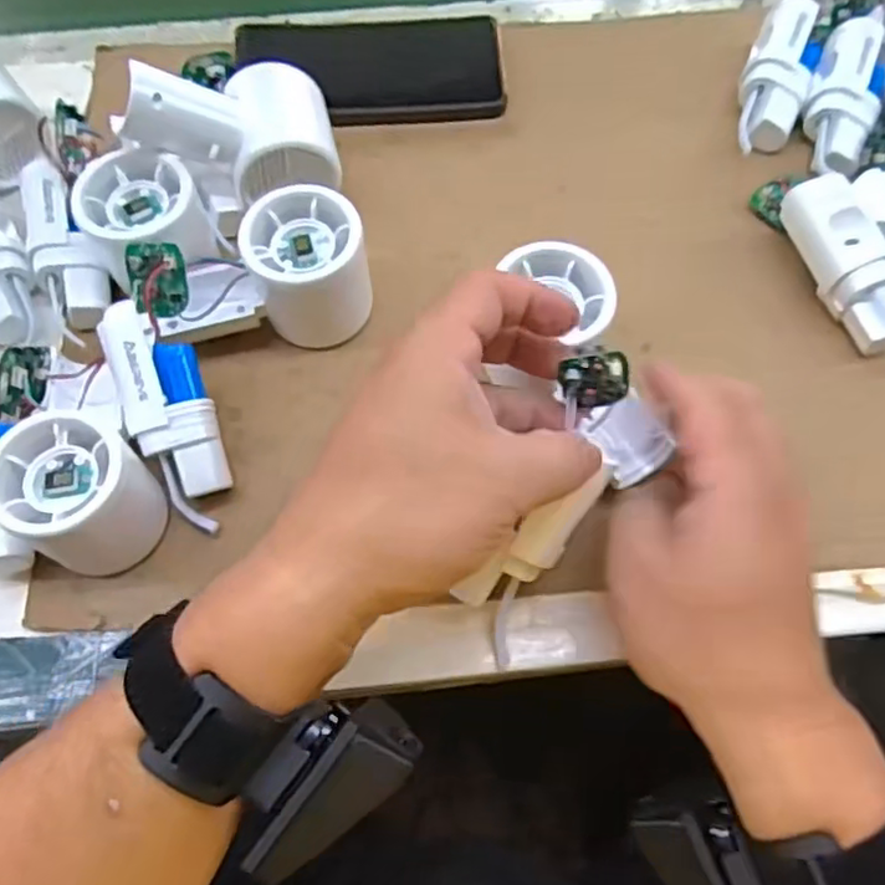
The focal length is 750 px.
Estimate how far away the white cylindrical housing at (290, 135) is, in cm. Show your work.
Endpoints: (265, 62), (289, 186)
Actual size ≈ 6.8 cm
Apparent size = √((289 - 265)² + (186 - 62)²) = 126 px
Depth = focal length × actual size / apparent size = 750 × 6.8 / 126 = 40.5 cm
